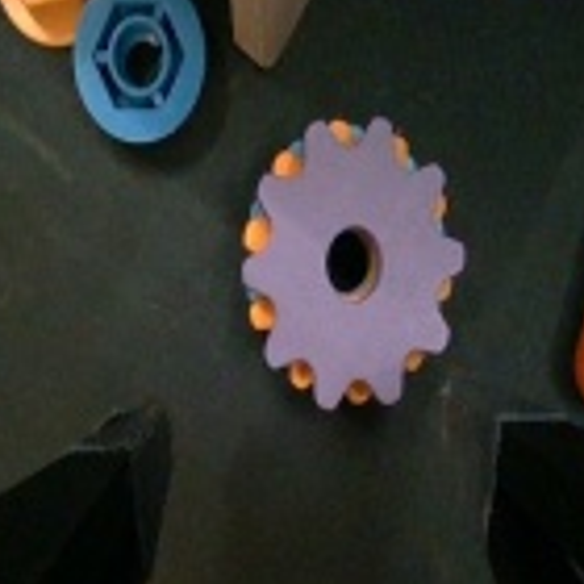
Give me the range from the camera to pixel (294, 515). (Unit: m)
0.178 m.
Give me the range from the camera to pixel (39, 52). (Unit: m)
0.182 m.
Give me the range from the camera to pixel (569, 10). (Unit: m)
0.186 m.
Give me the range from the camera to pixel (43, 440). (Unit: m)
0.178 m.
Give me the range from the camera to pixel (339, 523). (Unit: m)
0.178 m.
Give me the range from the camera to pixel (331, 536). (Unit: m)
0.178 m.
